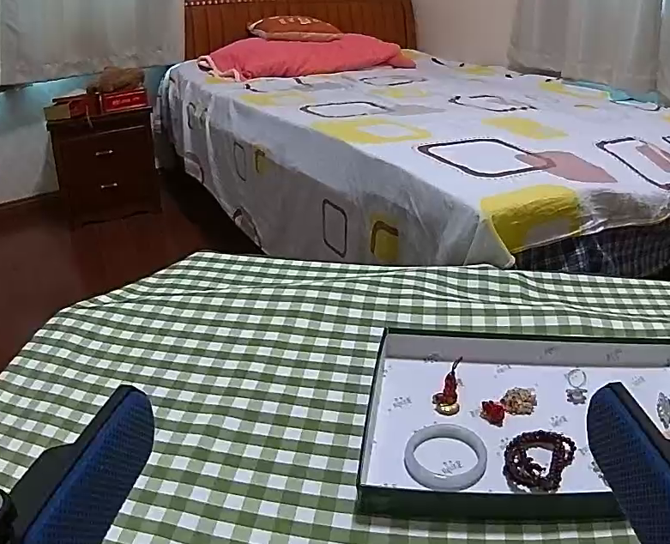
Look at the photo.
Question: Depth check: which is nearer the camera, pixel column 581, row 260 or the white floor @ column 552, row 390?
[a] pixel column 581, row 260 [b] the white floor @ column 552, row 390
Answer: b

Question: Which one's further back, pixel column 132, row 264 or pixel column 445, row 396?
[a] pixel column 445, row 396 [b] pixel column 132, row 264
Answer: b

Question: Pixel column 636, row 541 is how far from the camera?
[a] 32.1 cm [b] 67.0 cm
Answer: a

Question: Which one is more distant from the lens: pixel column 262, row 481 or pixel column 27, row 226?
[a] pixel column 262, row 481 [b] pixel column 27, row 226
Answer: b

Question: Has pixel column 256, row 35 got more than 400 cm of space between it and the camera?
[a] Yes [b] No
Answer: b

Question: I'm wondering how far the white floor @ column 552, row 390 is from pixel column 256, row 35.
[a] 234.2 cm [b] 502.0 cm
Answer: a

